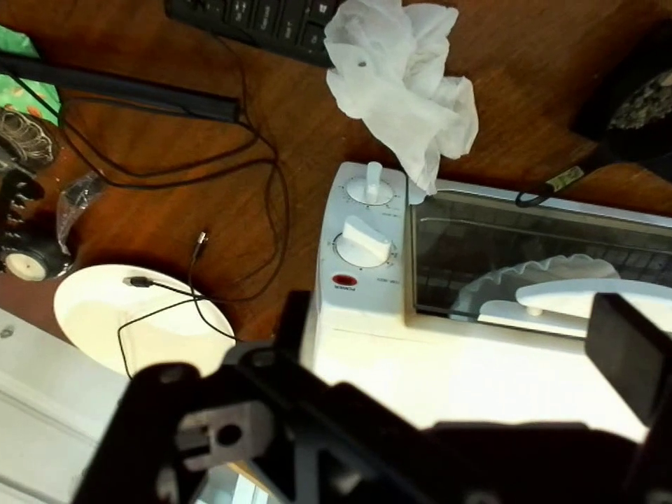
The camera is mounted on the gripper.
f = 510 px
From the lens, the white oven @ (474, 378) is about 359 millimetres away.
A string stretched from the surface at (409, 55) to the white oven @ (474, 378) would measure 245 millimetres.
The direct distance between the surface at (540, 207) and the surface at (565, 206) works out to 27 millimetres.
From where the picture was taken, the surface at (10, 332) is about 1647 millimetres away.
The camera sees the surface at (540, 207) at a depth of 446 millimetres.
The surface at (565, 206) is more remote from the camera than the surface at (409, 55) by 61 millimetres.
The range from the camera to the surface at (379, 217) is 403 millimetres.
